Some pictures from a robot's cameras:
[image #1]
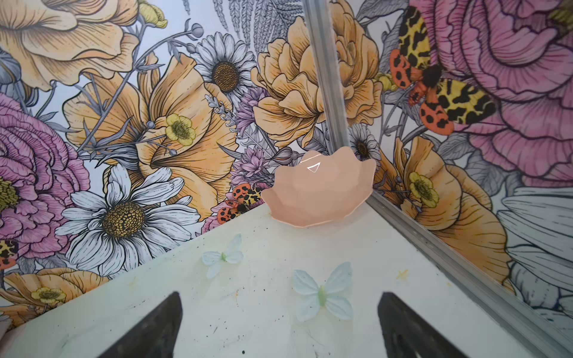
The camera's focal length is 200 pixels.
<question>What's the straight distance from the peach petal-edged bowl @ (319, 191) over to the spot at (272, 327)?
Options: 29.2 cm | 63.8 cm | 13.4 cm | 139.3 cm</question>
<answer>29.2 cm</answer>
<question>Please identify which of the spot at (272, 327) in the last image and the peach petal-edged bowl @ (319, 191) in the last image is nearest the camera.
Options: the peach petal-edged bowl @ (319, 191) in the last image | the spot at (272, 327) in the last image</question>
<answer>the spot at (272, 327) in the last image</answer>
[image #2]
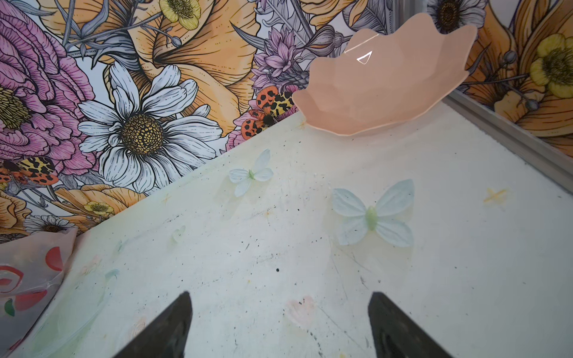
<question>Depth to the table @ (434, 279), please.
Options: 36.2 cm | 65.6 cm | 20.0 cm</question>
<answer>20.0 cm</answer>
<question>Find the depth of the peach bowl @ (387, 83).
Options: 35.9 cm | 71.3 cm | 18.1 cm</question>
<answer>35.9 cm</answer>
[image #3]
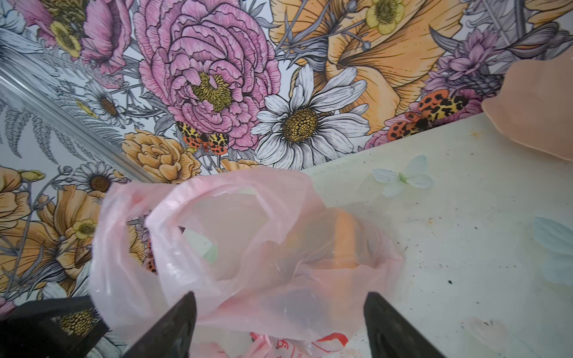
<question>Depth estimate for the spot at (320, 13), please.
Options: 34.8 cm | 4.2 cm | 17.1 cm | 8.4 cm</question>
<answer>34.8 cm</answer>
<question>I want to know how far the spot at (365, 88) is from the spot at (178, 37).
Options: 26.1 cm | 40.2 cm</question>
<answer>40.2 cm</answer>
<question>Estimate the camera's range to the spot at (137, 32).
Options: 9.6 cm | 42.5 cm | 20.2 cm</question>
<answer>42.5 cm</answer>
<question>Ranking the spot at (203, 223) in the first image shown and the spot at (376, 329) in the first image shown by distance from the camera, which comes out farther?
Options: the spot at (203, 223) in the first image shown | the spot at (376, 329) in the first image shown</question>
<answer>the spot at (203, 223) in the first image shown</answer>
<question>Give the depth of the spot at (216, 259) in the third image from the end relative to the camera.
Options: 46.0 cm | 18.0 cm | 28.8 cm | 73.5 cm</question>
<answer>46.0 cm</answer>
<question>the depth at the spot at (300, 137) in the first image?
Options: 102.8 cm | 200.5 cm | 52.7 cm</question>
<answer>52.7 cm</answer>
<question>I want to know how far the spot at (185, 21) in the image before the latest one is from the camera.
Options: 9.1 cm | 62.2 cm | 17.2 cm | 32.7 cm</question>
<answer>32.7 cm</answer>
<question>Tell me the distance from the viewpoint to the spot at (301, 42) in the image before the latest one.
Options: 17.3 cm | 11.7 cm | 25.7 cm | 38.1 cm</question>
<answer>38.1 cm</answer>
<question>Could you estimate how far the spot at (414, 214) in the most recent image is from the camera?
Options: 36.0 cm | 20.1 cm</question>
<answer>36.0 cm</answer>
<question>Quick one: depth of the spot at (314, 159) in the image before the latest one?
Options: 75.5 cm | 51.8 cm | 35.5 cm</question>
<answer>35.5 cm</answer>
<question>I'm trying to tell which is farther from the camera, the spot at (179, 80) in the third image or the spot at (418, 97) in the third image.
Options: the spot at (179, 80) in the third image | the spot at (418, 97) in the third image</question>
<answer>the spot at (179, 80) in the third image</answer>
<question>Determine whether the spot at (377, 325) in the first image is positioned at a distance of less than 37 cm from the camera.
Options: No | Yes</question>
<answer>Yes</answer>
